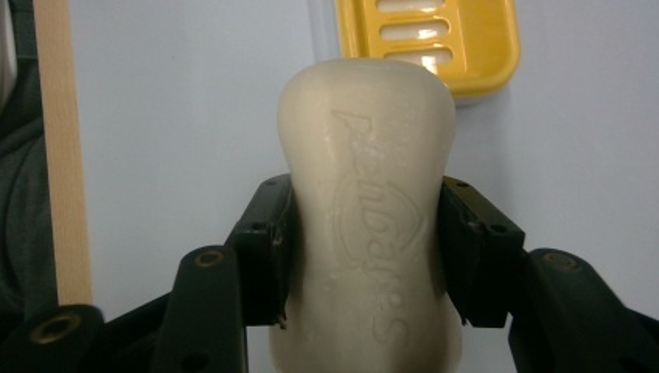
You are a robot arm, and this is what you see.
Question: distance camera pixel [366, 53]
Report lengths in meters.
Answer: 0.188 meters.

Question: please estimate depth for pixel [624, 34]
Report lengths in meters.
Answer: 0.220 meters.

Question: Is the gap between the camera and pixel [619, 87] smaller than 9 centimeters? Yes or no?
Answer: No.

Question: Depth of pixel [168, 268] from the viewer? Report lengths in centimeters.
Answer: 19.9 centimeters.

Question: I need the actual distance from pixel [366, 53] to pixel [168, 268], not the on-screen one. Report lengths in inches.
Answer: 6.6 inches.

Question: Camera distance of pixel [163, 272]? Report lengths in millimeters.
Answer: 199 millimeters.

